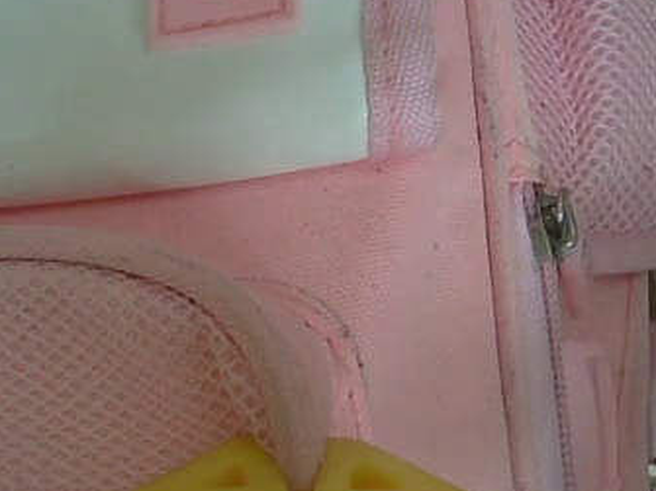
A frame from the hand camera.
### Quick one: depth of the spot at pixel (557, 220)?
Approximately 128 mm.

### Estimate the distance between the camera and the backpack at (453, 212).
Approximately 123 mm.

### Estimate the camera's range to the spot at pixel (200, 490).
Approximately 79 mm.

